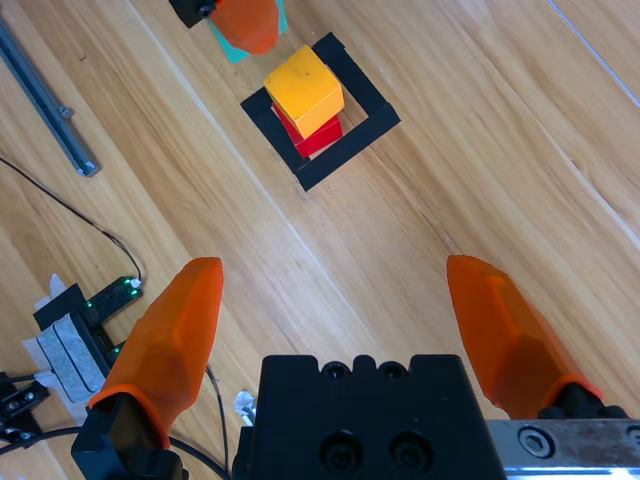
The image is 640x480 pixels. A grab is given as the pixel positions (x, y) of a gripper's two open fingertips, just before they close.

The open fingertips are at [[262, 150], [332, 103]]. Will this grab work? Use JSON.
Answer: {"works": false, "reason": "finger_hits_object"}

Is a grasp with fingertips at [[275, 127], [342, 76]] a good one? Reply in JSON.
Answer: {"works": true}

